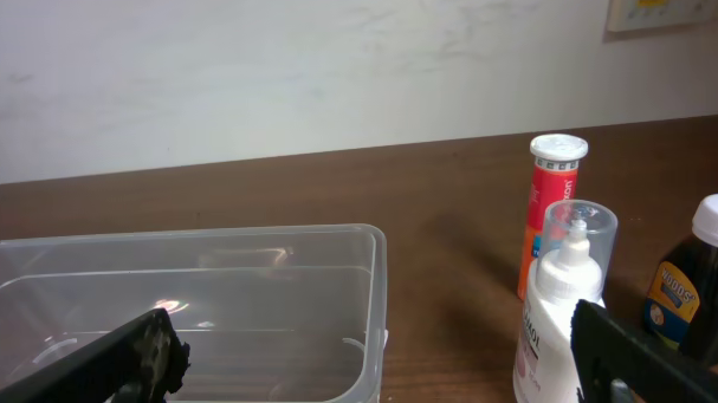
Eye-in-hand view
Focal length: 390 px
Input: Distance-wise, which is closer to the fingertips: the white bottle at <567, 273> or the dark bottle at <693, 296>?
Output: The white bottle
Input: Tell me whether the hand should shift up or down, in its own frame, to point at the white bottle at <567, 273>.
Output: Down
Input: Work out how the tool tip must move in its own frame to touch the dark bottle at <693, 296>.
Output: 204 mm to the right, 84 mm down and 113 mm forward
